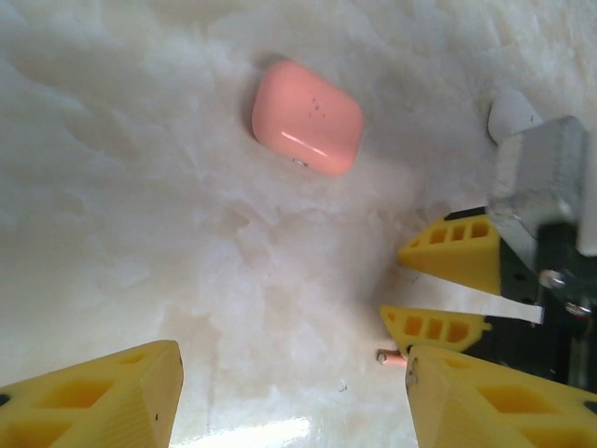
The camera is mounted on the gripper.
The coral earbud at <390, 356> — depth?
21.7 cm

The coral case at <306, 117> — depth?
17.1 cm

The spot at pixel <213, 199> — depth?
16.7 cm

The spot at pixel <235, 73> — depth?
17.6 cm

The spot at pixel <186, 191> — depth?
16.0 cm

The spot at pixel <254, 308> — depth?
17.5 cm

